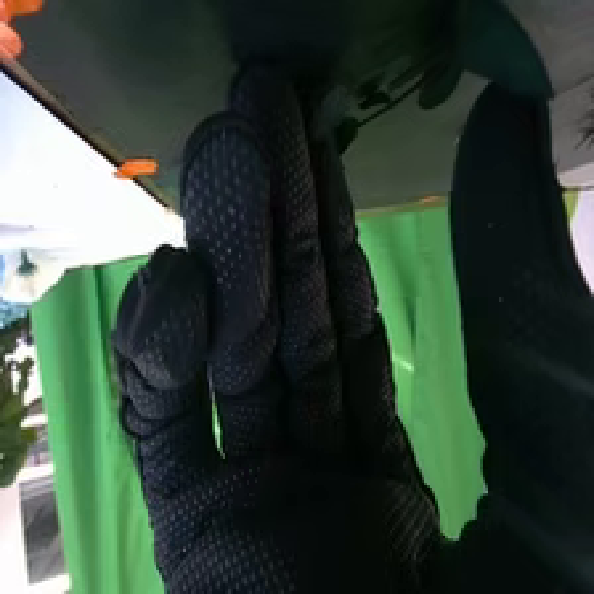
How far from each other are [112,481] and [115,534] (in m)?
0.123

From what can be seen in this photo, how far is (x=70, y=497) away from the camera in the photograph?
3.804ft

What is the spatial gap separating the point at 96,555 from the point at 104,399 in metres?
0.353

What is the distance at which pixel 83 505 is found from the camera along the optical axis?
117.1 centimetres

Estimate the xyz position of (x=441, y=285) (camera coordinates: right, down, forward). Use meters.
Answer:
(0.658, -0.026, 1.386)

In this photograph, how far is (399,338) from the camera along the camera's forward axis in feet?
4.492

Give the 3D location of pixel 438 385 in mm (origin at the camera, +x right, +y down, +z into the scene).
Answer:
(648, 238, 1392)

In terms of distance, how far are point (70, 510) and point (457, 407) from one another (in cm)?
167.5

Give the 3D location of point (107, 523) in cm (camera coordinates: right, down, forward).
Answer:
(-77.4, 51.8, 119.4)

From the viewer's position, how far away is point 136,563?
1.222 metres

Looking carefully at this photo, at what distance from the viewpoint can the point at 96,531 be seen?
1184 mm

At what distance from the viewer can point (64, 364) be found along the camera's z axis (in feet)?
3.790

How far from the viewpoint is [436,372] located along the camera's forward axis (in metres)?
1.387

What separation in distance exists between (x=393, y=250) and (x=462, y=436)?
61.5 centimetres

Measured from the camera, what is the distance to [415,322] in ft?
4.509

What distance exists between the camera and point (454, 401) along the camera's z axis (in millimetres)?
1413
